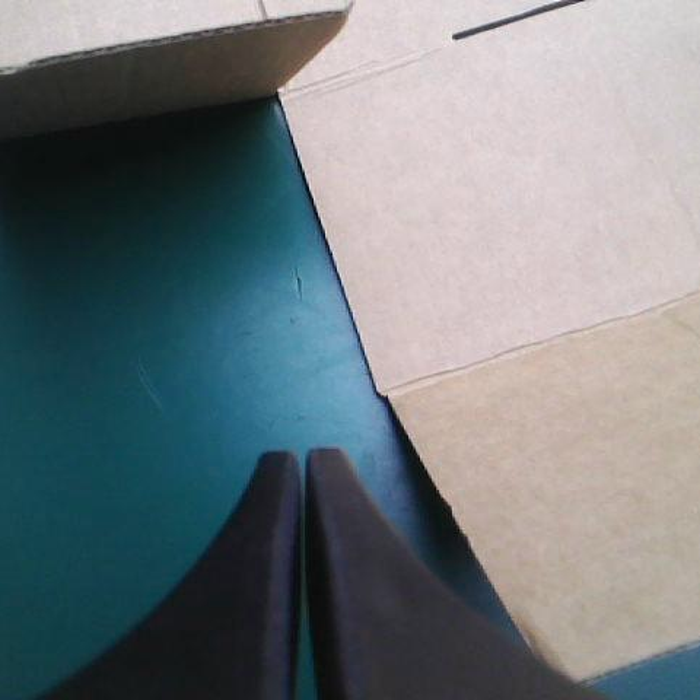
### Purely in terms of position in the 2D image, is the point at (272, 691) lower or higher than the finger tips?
Lower

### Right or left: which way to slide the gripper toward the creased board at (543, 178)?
Right

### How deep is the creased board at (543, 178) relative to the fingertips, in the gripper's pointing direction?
5 inches

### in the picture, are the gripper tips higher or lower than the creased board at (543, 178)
Lower

